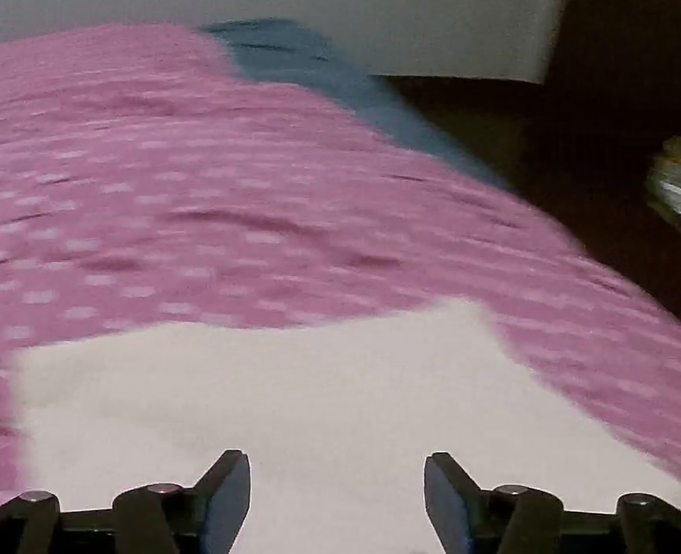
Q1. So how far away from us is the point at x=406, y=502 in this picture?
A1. about 0.228 m

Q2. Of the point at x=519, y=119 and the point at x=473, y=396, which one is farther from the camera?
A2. the point at x=519, y=119

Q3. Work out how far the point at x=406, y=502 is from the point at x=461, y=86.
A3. about 2.656 m

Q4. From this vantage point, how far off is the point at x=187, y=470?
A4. about 0.225 m

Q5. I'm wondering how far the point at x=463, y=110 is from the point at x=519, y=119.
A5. about 0.340 m

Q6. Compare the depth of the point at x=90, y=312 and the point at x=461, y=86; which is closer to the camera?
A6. the point at x=90, y=312

